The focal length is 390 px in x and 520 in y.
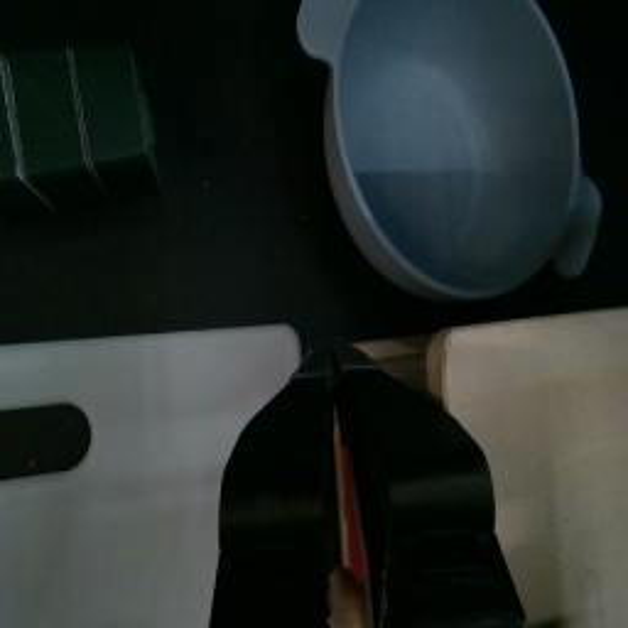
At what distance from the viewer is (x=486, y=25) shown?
0.210 m

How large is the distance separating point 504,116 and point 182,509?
9.30 inches

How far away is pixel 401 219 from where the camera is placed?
21.7 centimetres

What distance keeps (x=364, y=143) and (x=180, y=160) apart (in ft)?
0.325

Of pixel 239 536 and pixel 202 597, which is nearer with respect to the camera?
pixel 239 536

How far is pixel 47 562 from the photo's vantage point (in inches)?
6.63

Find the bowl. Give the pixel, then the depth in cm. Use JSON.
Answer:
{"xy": [455, 123], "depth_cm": 22.9}

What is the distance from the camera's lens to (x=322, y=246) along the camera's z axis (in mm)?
206

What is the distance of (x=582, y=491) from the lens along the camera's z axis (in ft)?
0.341

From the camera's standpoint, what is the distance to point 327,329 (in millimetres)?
205

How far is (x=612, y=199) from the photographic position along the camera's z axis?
258mm

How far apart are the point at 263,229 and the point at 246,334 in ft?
0.138

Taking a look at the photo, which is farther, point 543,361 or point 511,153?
point 511,153

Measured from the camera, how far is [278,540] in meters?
0.070

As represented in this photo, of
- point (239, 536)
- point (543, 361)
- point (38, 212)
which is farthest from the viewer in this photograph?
point (38, 212)

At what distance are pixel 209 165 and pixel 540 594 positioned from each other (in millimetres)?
185

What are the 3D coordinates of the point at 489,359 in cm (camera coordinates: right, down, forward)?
(4.6, 0.9, 10.0)

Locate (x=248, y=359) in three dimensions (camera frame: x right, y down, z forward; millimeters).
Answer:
(-33, 17, 193)
